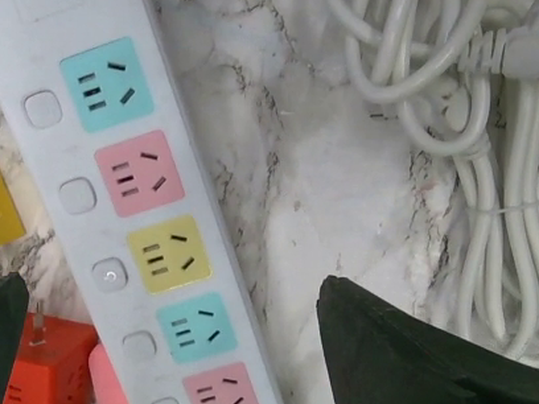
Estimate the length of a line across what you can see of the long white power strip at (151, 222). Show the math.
Physical size ≈ 7.6 cm
Edge pixels: (67, 257), (214, 197)
Size in the image = √((214 - 67)² + (257 - 197)²) = 159 px
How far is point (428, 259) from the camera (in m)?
0.278
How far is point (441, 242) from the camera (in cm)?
27.5
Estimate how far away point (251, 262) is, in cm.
30.2
